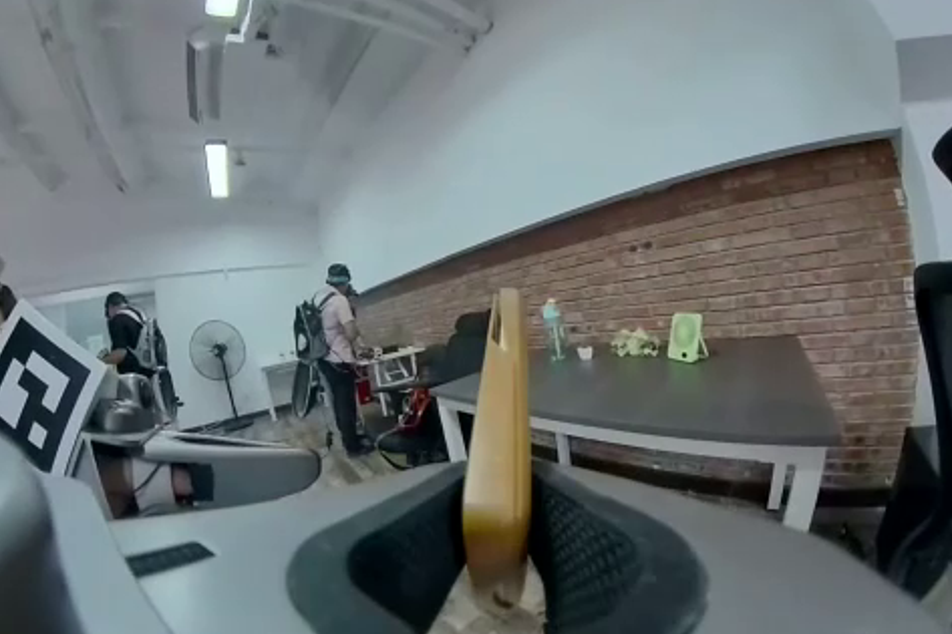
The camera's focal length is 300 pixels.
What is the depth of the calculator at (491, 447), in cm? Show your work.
True span ≈ 1.9 cm
Edges: (469, 447), (530, 447)
Span in the image = 530 - 469 = 61 px
Depth = focal length * true span / span in the image = 300 * 1.9 / 61 = 9.3 cm
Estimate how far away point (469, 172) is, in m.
1.828
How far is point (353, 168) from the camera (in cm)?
314.2
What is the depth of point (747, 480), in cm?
110.4
